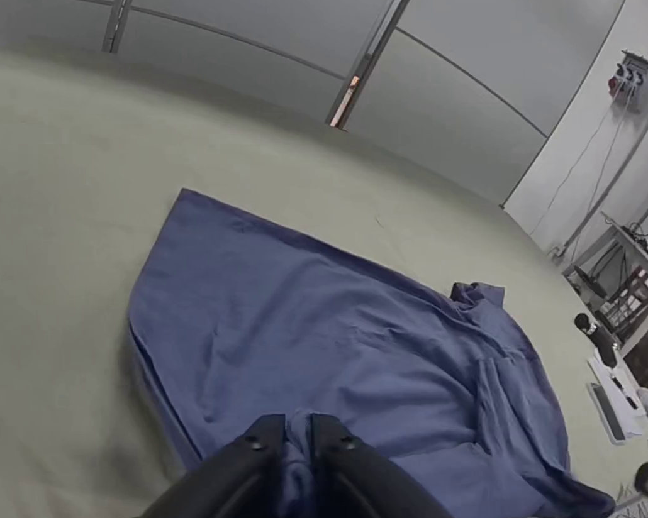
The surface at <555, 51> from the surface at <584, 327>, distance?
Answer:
1505 millimetres.
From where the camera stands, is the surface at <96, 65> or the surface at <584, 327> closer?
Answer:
The surface at <96, 65>.
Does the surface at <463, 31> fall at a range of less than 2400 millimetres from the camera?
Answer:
Yes.
